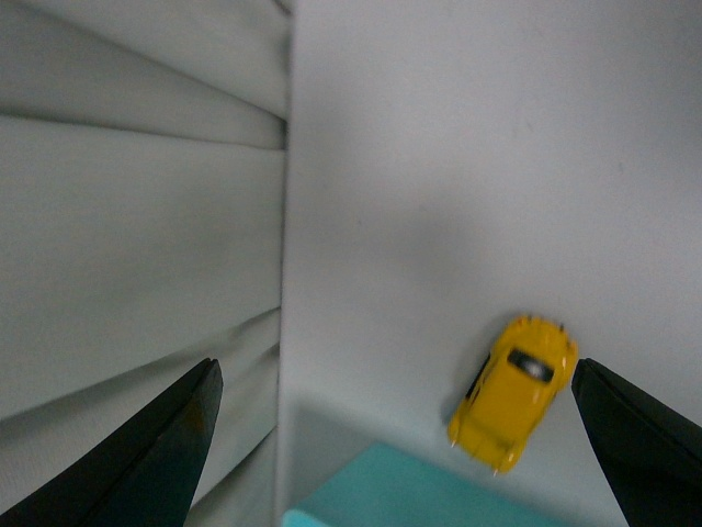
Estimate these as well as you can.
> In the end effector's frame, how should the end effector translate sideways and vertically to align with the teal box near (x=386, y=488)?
Right: 1.6 cm, down: 20.5 cm
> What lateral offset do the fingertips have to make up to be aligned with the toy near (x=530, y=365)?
Right: 9.1 cm
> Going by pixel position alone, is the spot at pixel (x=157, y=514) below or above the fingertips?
Below
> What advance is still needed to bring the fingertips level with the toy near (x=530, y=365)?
10.6 cm
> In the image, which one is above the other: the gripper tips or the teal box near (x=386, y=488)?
The gripper tips
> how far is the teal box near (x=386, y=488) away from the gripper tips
23.0 cm
